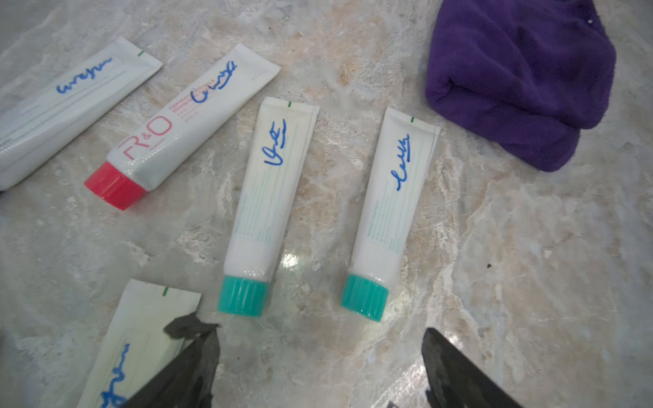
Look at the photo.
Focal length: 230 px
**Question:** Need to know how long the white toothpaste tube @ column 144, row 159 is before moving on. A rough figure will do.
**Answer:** 0.16 metres

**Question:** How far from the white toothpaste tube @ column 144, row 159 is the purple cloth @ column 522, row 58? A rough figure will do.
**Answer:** 0.32 metres

